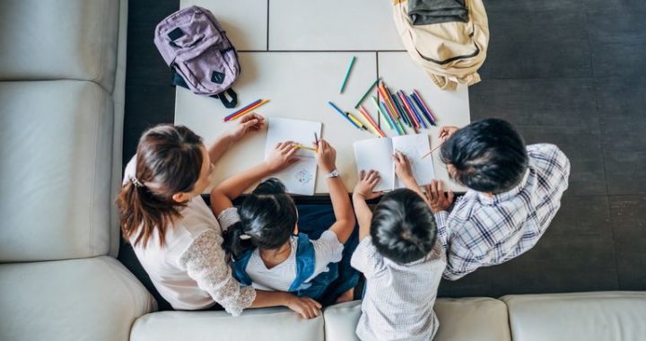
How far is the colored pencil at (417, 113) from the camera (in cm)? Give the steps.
Edge pixels: (405, 93), (426, 128)
Real size across the line of sight ≈ 15.4 cm
Apparent size = √((426 - 405)² + (128 - 93)²) = 41 px
Focal length ≈ 410 px
Depth = focal length × real size / apparent size = 410 × 15.4 / 41 = 154.0 cm
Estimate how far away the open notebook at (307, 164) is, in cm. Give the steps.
Edge pixels: (293, 118), (293, 194)
Real size across the line of sight ≈ 27.9 cm
Apparent size = 194 - 118 = 76 px
Depth = focal length × real size / apparent size = 410 × 27.9 / 76 = 150.5 cm
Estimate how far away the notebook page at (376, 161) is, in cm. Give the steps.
Edge pixels: (375, 138), (375, 191)
Real size across the line of sight ≈ 19.6 cm
Apparent size = 191 - 138 = 53 px
Depth = focal length × real size / apparent size = 410 × 19.6 / 53 = 151.6 cm
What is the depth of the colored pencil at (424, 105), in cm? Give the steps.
Edge pixels: (412, 91), (436, 125)
Real size across the line of sight ≈ 15.3 cm
Apparent size = √((436 - 412)² + (125 - 91)²) = 42 px
Depth = focal length × real size / apparent size = 410 × 15.3 / 42 = 149.4 cm
